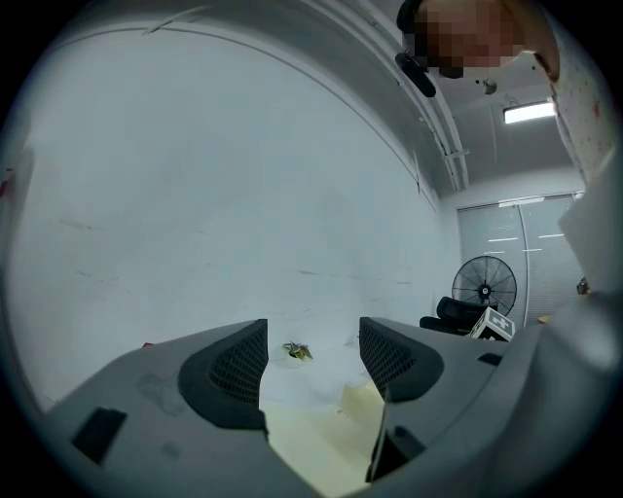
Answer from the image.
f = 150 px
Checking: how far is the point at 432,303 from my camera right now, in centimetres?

142.4 centimeters.

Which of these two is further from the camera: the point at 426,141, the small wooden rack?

I can't find the small wooden rack in this picture.

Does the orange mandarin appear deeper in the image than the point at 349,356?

I can't spot any orange mandarin.

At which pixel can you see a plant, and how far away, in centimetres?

296,351, 37.4 centimeters

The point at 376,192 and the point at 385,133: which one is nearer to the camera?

The point at 376,192.

